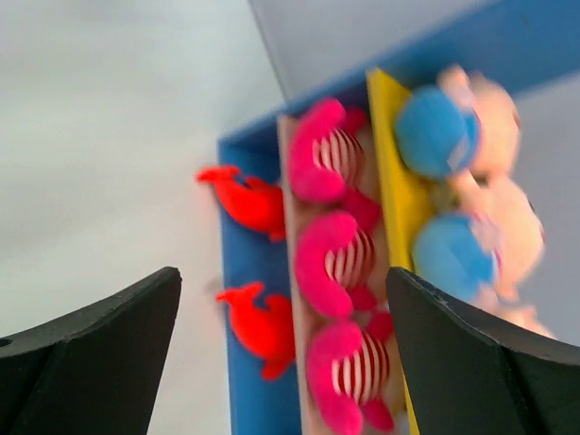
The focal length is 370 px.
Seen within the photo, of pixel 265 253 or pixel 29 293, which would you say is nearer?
pixel 29 293

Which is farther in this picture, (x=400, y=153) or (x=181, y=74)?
(x=181, y=74)

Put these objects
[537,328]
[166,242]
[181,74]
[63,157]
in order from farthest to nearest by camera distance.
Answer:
[181,74] → [166,242] → [63,157] → [537,328]

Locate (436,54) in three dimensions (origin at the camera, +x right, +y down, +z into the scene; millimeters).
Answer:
(142, -157, 356)

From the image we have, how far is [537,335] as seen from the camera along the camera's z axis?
82mm

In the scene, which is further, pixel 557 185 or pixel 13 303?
pixel 557 185

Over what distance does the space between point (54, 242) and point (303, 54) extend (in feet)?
1.689

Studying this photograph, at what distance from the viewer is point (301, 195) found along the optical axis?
0.436m

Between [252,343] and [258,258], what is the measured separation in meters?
0.131

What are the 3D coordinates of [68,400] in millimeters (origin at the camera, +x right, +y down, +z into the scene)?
(-44, 36, 72)

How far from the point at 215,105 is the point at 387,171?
323 mm

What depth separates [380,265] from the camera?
423mm

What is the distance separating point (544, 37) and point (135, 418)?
1.424 ft

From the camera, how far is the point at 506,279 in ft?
1.161

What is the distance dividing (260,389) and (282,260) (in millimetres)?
195

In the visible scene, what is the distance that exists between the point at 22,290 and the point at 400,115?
0.404m

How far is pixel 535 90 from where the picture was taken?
447 millimetres

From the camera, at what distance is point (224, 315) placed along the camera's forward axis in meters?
0.517

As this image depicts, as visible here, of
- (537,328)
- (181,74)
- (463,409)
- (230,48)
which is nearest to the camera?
(463,409)

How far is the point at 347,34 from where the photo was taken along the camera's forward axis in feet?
2.016

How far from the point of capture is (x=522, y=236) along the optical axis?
333 millimetres

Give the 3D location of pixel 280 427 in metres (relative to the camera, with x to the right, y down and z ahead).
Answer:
(-0.015, 0.312, 0.540)

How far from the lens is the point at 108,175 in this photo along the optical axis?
1.417 ft
